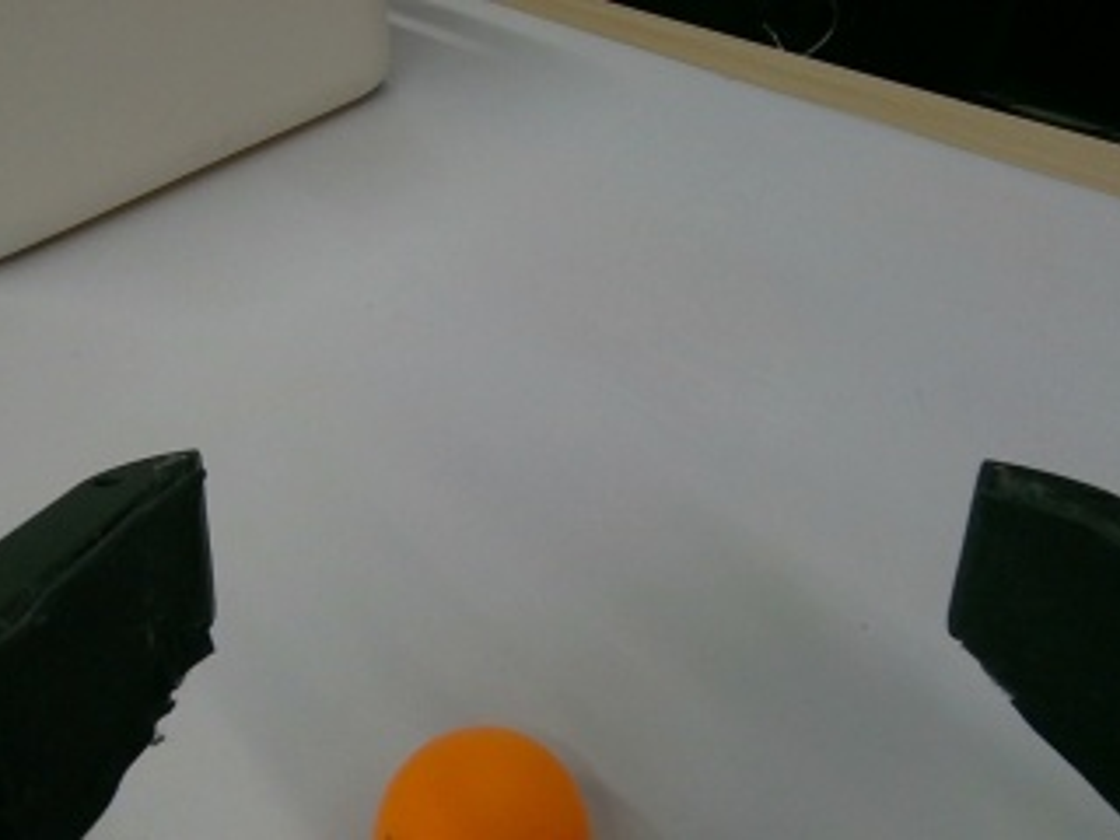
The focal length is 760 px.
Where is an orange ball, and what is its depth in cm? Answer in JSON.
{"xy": [477, 792], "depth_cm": 13.1}
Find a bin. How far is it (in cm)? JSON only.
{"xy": [61, 106], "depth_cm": 28.5}
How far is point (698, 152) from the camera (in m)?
0.335
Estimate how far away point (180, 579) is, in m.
0.070
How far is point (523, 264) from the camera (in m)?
0.287
